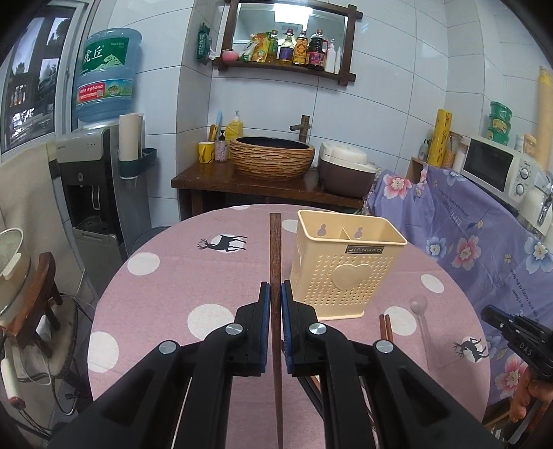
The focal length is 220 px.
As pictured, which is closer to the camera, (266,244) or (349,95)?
(266,244)

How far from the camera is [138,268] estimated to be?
0.34 meters

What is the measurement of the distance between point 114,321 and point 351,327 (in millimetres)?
373

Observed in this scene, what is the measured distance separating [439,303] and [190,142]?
3.650ft

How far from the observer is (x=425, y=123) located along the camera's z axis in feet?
3.42

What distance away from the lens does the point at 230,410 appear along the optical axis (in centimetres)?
17.1

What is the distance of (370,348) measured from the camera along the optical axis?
68mm

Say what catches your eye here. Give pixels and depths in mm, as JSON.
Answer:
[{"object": "pink dotted table", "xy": [162, 288], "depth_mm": 319}]

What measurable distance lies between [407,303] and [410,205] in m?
0.58

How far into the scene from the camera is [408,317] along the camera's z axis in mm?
316

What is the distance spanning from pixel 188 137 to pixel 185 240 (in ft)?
2.17

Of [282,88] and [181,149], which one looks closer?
[181,149]

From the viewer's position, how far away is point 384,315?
0.32m

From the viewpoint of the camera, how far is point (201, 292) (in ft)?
1.08

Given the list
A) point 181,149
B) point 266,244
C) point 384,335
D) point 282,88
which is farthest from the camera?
point 282,88

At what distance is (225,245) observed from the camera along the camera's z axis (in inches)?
17.79

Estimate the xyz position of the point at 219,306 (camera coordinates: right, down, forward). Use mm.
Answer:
(-88, 127, 310)

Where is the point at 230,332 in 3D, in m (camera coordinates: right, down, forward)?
(-0.018, 0.042, 0.075)
